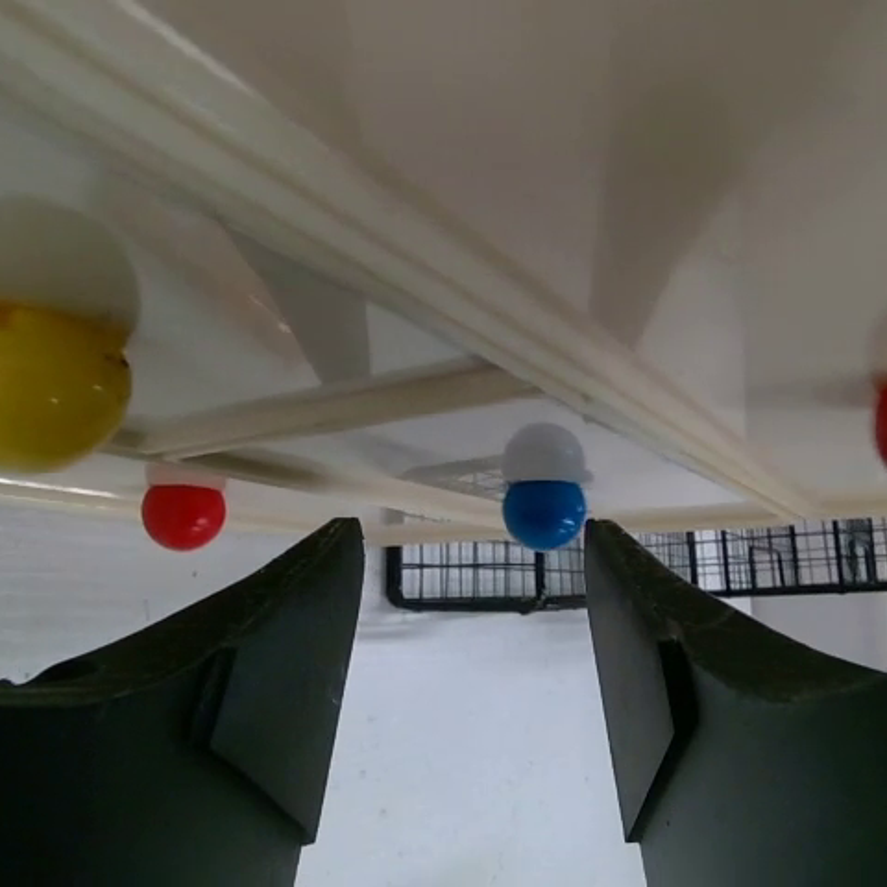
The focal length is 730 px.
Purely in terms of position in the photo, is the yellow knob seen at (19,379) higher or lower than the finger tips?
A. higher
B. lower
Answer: A
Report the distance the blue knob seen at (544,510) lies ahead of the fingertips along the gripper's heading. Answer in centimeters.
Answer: 0.8 cm
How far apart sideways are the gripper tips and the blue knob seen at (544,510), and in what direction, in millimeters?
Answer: 16 mm to the right
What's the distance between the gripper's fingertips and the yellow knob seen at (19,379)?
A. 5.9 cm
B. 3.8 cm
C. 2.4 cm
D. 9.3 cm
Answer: D
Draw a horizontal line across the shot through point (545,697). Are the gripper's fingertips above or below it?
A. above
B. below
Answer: A
